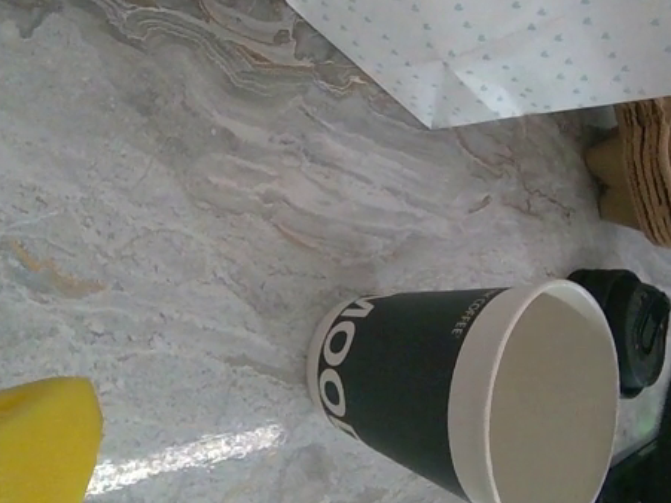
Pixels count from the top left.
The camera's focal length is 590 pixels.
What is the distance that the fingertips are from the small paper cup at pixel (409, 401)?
11.5 centimeters

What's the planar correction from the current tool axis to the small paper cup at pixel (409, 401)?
right 0.8 centimeters, then down 8.0 centimeters

